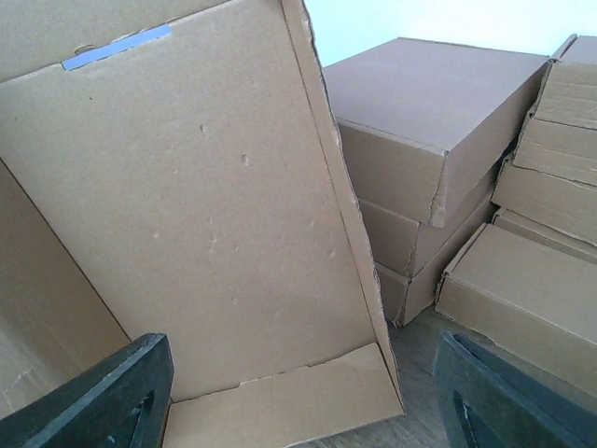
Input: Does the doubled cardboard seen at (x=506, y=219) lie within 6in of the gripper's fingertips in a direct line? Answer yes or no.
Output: No
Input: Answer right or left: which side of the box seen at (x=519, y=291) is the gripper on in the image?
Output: Left
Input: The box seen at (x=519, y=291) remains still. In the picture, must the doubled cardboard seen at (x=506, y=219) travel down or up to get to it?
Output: Down
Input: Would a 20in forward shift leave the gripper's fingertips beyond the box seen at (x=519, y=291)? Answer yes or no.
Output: Yes
